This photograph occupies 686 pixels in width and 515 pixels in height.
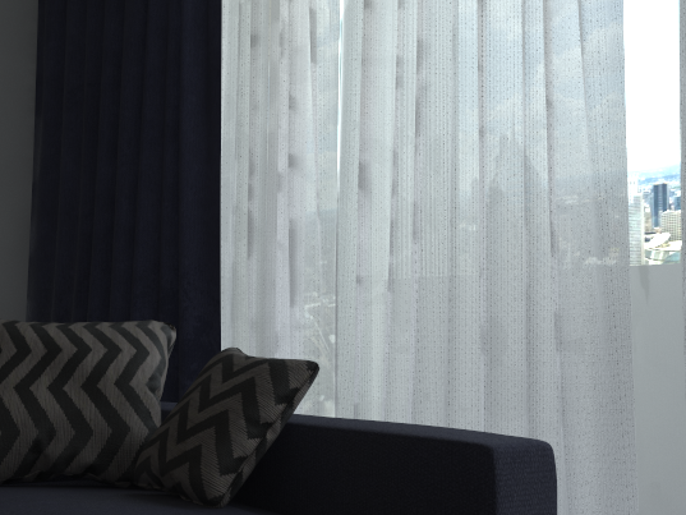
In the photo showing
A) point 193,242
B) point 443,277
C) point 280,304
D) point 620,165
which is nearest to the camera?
point 620,165

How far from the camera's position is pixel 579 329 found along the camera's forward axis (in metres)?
2.74

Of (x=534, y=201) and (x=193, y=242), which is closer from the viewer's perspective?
(x=534, y=201)

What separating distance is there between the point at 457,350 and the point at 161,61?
1.91 meters

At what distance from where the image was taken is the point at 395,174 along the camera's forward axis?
3294mm

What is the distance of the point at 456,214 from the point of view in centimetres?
309

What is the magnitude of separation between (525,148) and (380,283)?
2.24ft

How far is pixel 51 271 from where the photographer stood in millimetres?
5038

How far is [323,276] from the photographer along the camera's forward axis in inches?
140

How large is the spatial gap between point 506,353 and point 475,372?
0.50 feet

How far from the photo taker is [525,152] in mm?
2891

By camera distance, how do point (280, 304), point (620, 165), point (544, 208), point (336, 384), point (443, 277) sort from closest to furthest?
1. point (620, 165)
2. point (544, 208)
3. point (443, 277)
4. point (336, 384)
5. point (280, 304)

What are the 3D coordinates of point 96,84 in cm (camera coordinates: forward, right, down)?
(475, -104, -73)

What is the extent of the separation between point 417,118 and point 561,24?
0.54 m

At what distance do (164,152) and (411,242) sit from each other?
133 cm

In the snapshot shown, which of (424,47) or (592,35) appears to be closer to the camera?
(592,35)

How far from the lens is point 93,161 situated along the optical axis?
4736mm

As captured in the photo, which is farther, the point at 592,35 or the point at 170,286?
the point at 170,286

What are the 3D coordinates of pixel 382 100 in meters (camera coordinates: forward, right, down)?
(3.37, 0.12, -0.47)

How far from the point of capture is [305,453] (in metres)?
2.50

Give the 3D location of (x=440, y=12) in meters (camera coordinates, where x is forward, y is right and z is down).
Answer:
(3.21, 0.28, -0.70)

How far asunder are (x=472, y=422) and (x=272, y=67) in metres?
1.50

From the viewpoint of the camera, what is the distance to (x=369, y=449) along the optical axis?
233 centimetres
